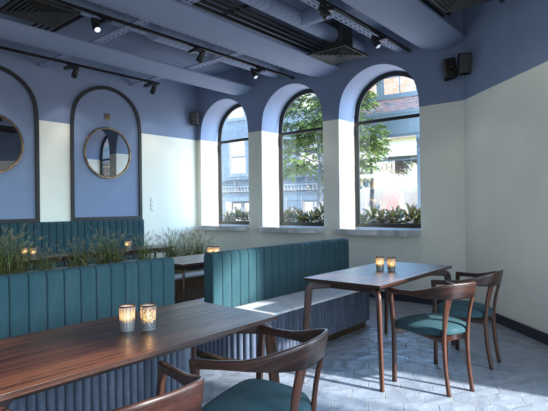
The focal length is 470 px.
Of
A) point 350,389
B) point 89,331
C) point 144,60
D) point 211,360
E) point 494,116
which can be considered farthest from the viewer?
point 144,60

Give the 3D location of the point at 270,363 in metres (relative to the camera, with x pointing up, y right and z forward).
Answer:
(-0.62, -0.01, 1.88)

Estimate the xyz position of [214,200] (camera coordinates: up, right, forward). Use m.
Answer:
(0.10, -1.21, 9.65)

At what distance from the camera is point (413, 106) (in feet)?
23.1

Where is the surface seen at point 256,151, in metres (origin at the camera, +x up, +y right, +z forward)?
(0.95, -0.32, 8.42)

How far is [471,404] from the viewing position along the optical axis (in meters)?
3.17

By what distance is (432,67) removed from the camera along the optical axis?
6.36m

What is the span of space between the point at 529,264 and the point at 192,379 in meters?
4.22

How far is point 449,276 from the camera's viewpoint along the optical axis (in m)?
4.52

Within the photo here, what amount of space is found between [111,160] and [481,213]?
5.78 m

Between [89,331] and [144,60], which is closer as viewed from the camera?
[89,331]

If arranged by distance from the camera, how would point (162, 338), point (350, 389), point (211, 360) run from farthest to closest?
point (350, 389), point (162, 338), point (211, 360)

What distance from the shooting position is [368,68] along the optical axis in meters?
7.01

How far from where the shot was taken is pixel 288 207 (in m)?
8.60

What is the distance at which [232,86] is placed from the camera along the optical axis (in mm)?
8162

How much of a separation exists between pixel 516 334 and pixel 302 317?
7.62ft

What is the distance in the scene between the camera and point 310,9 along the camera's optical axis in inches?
225

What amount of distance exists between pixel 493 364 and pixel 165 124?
22.5 feet

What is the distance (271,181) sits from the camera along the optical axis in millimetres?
8536

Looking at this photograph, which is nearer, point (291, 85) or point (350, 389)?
point (350, 389)

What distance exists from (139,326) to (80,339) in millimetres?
302

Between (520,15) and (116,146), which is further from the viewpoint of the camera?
(116,146)

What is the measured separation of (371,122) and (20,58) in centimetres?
532
